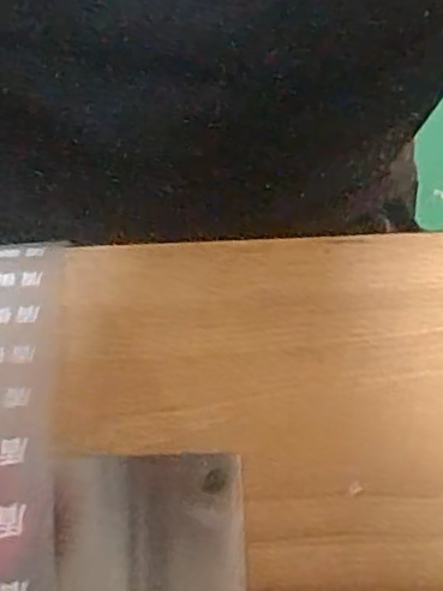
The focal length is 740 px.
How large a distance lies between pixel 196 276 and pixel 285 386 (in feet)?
0.148

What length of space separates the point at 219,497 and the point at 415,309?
8.6cm

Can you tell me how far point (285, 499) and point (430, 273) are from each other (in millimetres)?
86

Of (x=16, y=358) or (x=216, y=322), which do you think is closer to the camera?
(x=16, y=358)

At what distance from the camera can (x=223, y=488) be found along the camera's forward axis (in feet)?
0.719

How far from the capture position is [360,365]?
0.230 meters

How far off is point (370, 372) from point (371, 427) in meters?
0.017

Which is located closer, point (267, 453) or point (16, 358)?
point (16, 358)

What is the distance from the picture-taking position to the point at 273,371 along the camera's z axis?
0.755 feet

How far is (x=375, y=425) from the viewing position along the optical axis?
22.4 cm

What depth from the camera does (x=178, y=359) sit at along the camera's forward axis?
0.756 feet

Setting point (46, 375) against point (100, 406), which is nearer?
point (46, 375)

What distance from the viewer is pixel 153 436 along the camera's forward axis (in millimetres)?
223

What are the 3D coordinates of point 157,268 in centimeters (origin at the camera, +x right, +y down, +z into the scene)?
(-2.1, -0.9, 24.0)

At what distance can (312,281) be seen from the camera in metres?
0.240

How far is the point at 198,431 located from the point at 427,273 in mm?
90

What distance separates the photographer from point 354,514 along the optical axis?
21.6 cm

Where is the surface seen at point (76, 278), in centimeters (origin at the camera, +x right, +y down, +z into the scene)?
(-4.7, -0.5, 23.7)

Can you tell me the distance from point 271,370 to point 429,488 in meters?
0.058

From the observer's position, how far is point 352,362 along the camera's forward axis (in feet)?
0.758

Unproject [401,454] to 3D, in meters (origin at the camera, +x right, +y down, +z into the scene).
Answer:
(0.054, 0.048, 0.221)
